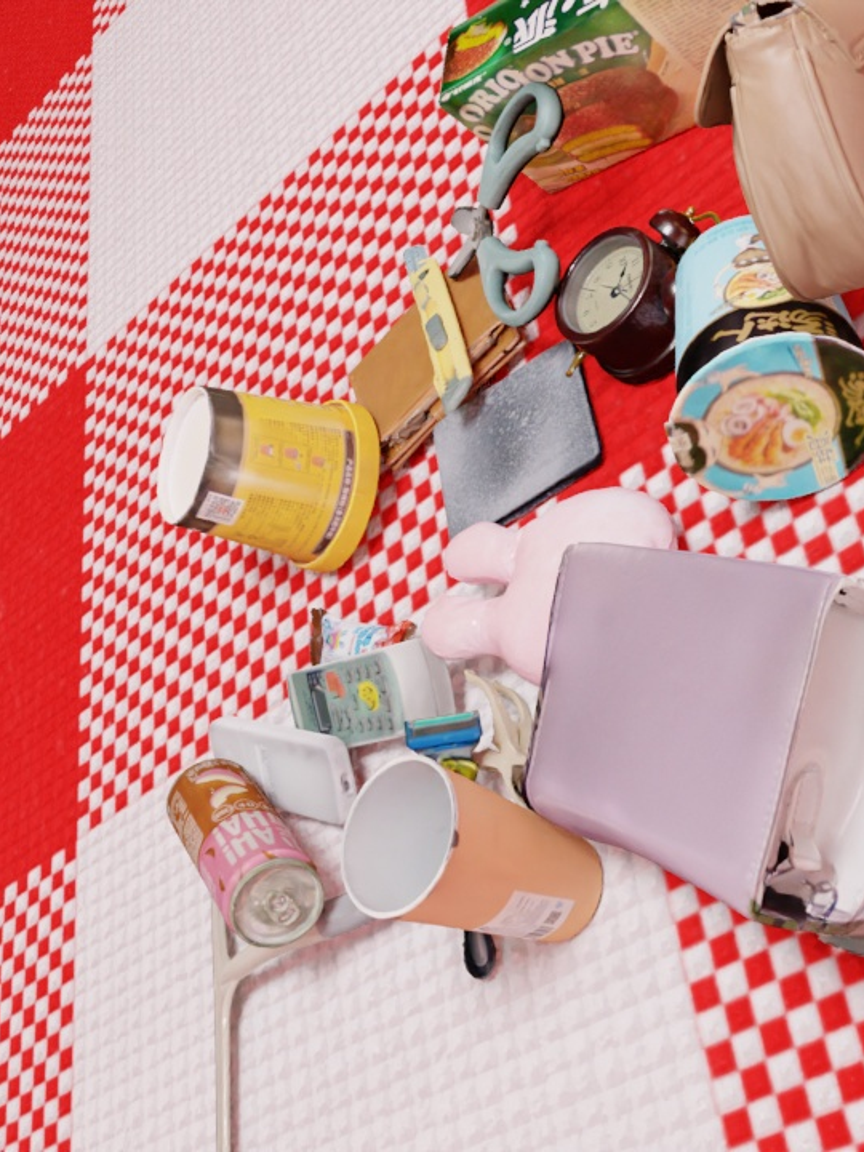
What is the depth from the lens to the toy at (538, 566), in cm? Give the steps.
Edge pixels: (446, 660), (623, 488)
True span across the line of sight ~ 13.8 cm
Span in the image = sqrt((623 - 446)**2 + (660 - 488)**2) = 247 px
Focal length ~ 1470 px
Depth = focal length * true span / span in the image = 1470 * 13.8 / 247 = 82.1 cm
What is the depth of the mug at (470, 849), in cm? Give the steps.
Edge pixels: (343, 831), (602, 867)
True span across the line of sight ~ 13.0 cm
Span in the image = sqrt((602 - 343)**2 + (867 - 831)**2) = 261 px
Depth = focal length * true span / span in the image = 1470 * 13.0 / 261 = 73.2 cm
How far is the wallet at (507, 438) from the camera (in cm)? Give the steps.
Edge pixels: (441, 493), (590, 400)
True span across the line of sight ~ 10.9 cm
Span in the image = sqrt((590 - 441)**2 + (493 - 400)**2) = 176 px
Depth = focal length * true span / span in the image = 1470 * 10.9 / 176 = 91.0 cm
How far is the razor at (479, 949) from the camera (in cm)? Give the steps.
Edge pixels: (457, 713), (476, 978)
True span across the line of sight ~ 14.4 cm
Span in the image = sqrt((476 - 457)**2 + (978 - 713)**2) = 266 px
Depth = focal length * true span / span in the image = 1470 * 14.4 / 266 = 79.6 cm
